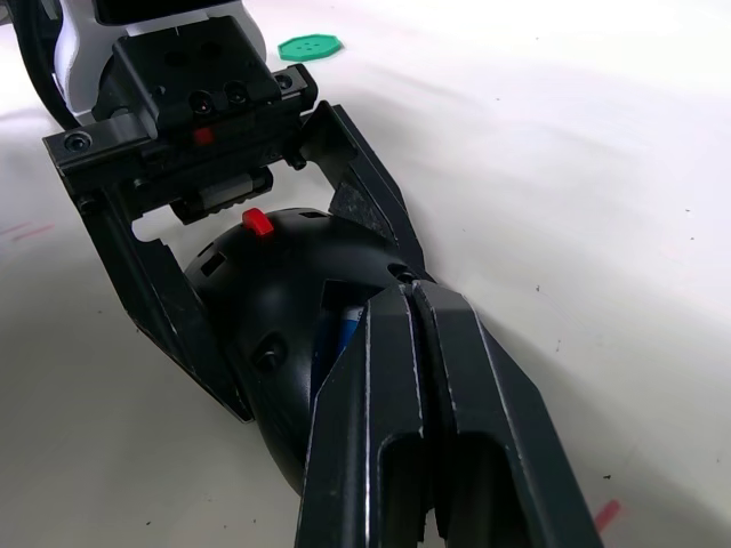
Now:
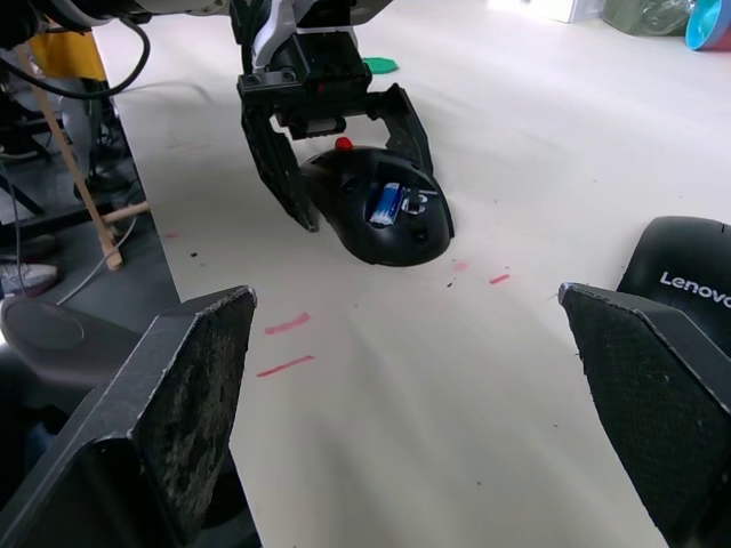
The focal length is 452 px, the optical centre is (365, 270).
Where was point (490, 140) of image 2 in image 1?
[495, 151]
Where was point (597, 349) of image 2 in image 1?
on the gripper
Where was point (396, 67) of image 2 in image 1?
[340, 46]
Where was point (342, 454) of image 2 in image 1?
out of view
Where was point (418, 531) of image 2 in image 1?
out of view
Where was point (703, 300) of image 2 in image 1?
out of view
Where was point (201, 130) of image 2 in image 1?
[46, 194]
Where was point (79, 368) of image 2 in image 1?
out of view
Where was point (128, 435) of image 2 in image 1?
on the gripper
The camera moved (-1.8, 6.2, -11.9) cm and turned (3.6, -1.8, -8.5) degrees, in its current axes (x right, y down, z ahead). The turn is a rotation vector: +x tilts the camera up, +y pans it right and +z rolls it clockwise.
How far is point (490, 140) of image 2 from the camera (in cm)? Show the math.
Same point in image 1: (495, 151)
Lens distortion: small
Corrected for the turn = (495, 151) rotated by (-3.6, 1.8, 8.5) degrees = (523, 201)
Disparity in y = 201 - 140 = 61 px
Pixels from centre = 201 - 270 = -69 px
Depth = (focal length * move down - pixels from centre * move ahead) / disparity = (452 * 6.2 - (-69) * (-11.9)) / 61 = (2802.4 - 821.1) / 61 = 1981.3 / 61 = 32.5 cm
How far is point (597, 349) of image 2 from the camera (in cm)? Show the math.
Same point in image 1: it moves with the camera, so can't triangulate
Estimated depth: about 8.9 cm
